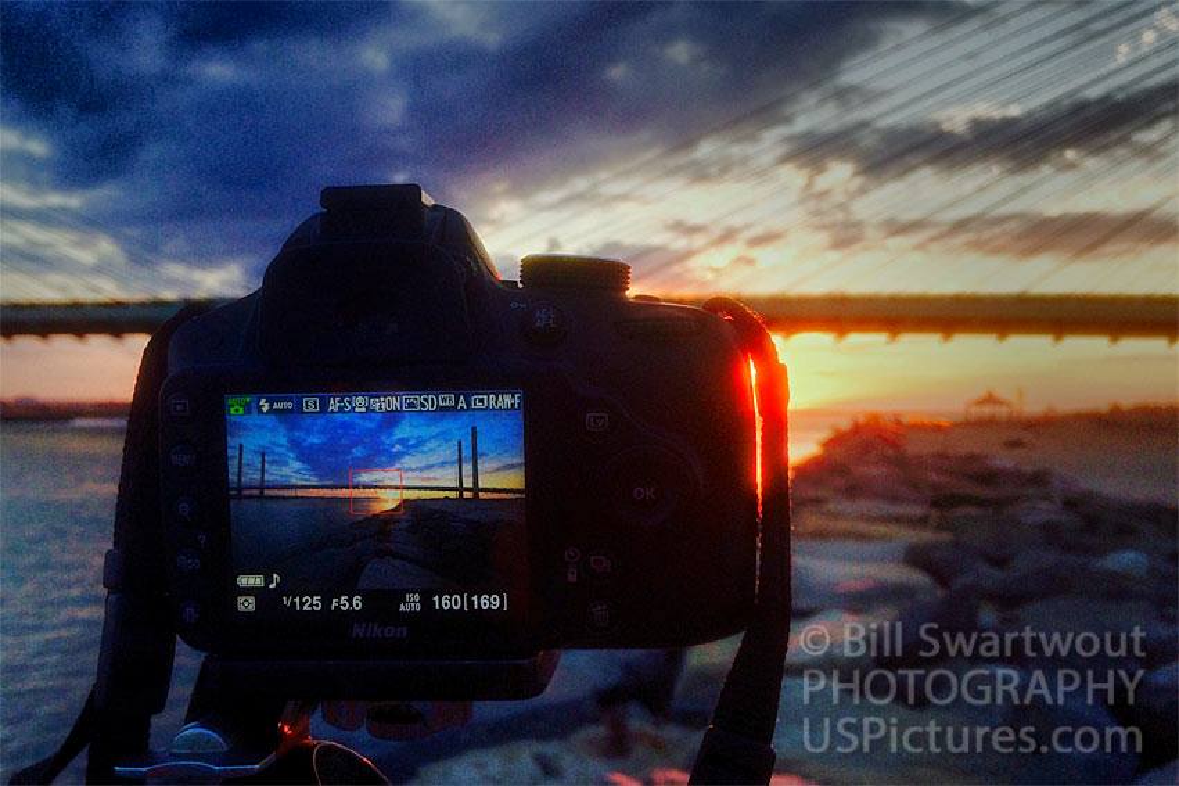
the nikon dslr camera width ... 12.4 cm
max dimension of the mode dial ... 2.4 cm
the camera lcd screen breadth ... 6.0 cm
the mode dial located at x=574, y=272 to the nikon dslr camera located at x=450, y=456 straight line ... 4.9 cm
